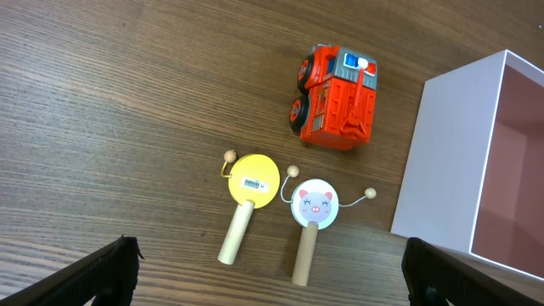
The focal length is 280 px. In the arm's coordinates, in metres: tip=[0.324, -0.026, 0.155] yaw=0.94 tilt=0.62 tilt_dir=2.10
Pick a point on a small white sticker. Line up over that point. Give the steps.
Small white sticker: pixel (252, 182)
Spot straight below the gripper: (220, 207)
Error right in the image ~ 0.026 m
Error up in the image ~ 0.023 m
Image right, in the arm's axes = (cos(yaw), sin(yaw)) = (cos(0.94), sin(0.94)) = (0.590, 0.808)
Image up, in the arm's axes = (-sin(yaw), cos(yaw)) = (-0.808, 0.590)
Move = error right * image right + error up * image up = 0.026 * (0.590, 0.808) + 0.023 * (-0.808, 0.590) = (-0.003, 0.035) m
New position = tip + move = (0.324, -0.026) + (-0.003, 0.035) = (0.321, 0.009) m
Distance to move = sqrt((-0.003)**2 + 0.035**2) = 0.035 m
Lined up before moving (within 0.02 m)? 0.035 >= 0.02, so no
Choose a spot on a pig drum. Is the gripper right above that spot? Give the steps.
Pig drum: pixel (314, 204)
Spot straight below the gripper: (220, 207)
Error right in the image ~ 0.091 m
Error up in the image ~ 0.002 m
Image right, in the arm's axes = (cos(yaw), sin(yaw)) = (cos(0.94), sin(0.94)) = (0.590, 0.808)
Image up, in the arm's axes = (-sin(yaw), cos(yaw)) = (-0.808, 0.590)
Move = error right * image right + error up * image up = 0.091 * (0.590, 0.808) + 0.002 * (-0.808, 0.590) = (0.052, 0.075) m
New position = tip + move = (0.324, -0.026) + (0.052, 0.075) = (0.376, 0.049) m
Distance to move = sqrt(0.052**2 + 0.075**2) = 0.091 m
Lined up (within 0.02 m)? 0.091 >= 0.02, so no
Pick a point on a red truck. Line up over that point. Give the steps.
Red truck: pixel (337, 98)
Spot straight below the gripper: (220, 207)
Error right in the image ~ 0.085 m
Error up in the image ~ 0.093 m
Image right, in the arm's axes = (cos(yaw), sin(yaw)) = (cos(0.94), sin(0.94)) = (0.590, 0.808)
Image up, in the arm's axes = (-sin(yaw), cos(yaw)) = (-0.808, 0.590)
Move = error right * image right + error up * image up = 0.085 * (0.590, 0.808) + 0.093 * (-0.808, 0.590) = (-0.025, 0.124) m
New position = tip + move = (0.324, -0.026) + (-0.025, 0.124) = (0.299, 0.098) m
Distance to move = sqrt((-0.025)**2 + 0.124**2) = 0.126 m
Lined up before moving (within 0.02 m)? 0.126 >= 0.02, so no
